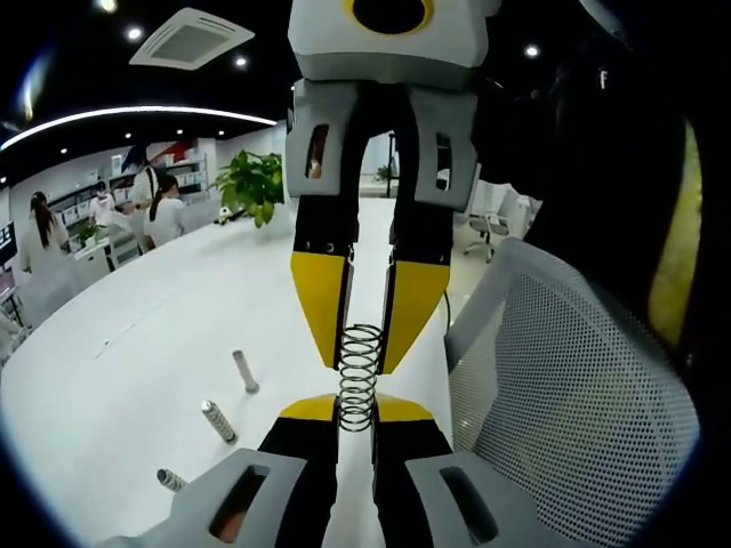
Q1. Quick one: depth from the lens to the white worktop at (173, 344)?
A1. around 29.4 centimetres

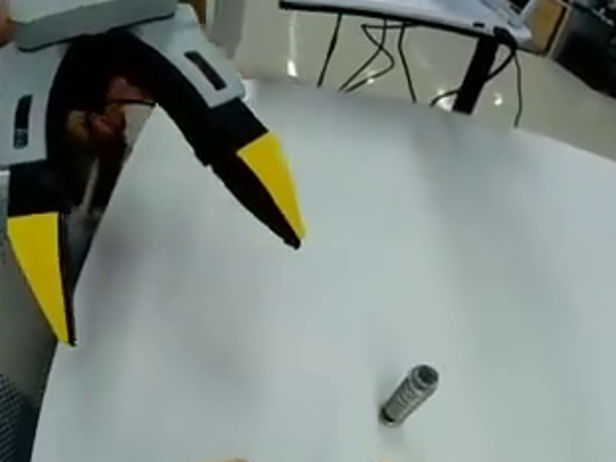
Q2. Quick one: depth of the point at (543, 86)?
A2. around 300.0 centimetres

